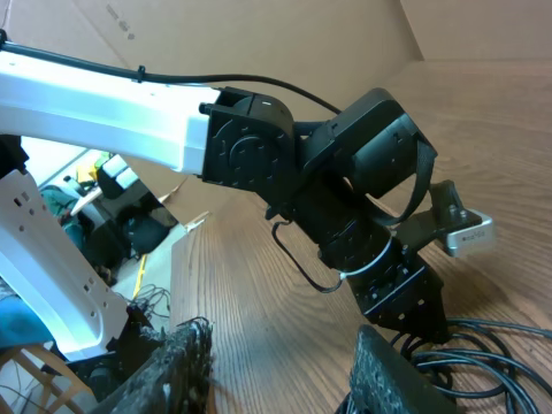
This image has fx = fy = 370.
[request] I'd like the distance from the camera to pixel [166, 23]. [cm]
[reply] I'd say 81.9 cm.
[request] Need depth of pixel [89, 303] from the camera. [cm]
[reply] It's 37.9 cm away.
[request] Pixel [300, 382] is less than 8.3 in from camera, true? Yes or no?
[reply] no
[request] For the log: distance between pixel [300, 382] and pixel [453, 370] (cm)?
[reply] 16.5 cm or so.
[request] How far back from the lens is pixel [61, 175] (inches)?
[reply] Maybe 138.5 in.
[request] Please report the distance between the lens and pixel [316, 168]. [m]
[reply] Approximately 0.270 m.
